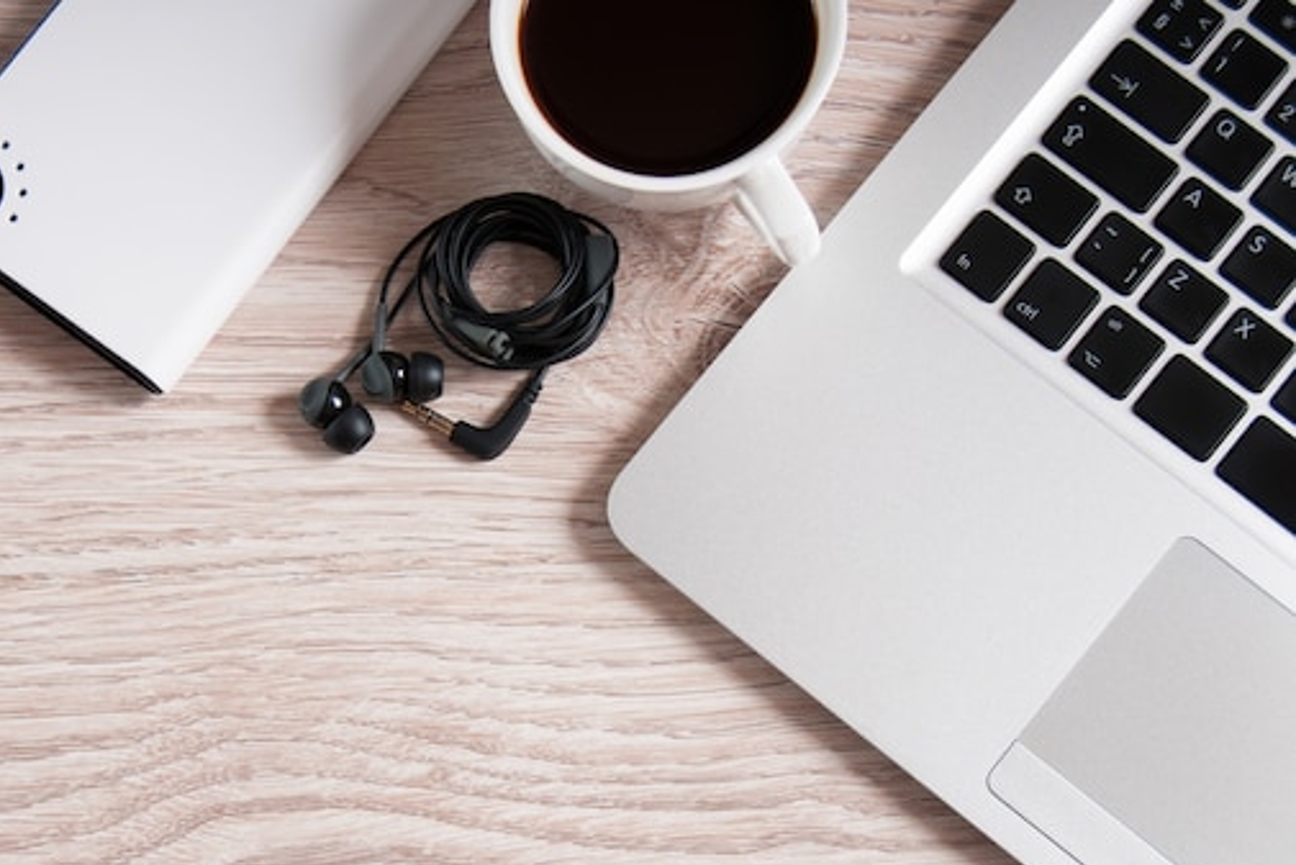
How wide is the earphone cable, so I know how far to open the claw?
I'd put it at 0.056 meters.
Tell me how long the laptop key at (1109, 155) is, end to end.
It's about 0.029 meters long.
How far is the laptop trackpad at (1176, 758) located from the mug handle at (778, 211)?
Close to 0.155 meters.
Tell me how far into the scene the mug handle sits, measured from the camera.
Around 0.606 meters.
